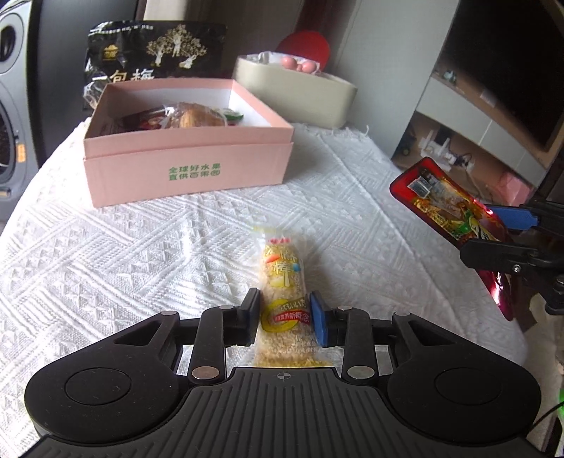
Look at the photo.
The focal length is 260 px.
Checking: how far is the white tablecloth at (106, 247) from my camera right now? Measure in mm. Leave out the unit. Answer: 171
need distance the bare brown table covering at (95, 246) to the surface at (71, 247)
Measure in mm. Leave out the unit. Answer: not in this picture
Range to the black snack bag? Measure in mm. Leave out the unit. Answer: 313
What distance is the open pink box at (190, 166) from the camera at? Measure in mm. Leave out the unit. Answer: 218
